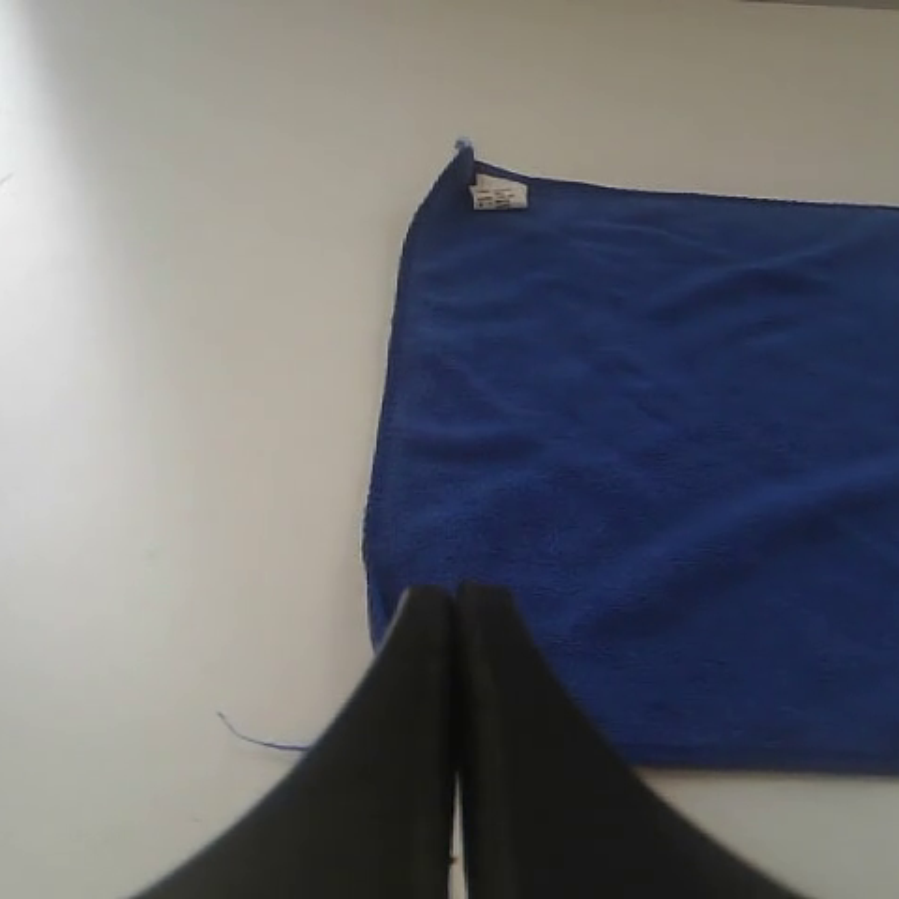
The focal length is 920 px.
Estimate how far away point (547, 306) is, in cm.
36.7
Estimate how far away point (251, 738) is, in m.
0.23
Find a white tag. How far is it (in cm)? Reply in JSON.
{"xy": [491, 191], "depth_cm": 42.0}
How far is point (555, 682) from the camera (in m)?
0.09
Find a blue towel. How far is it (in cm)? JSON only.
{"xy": [733, 431], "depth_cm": 32.1}
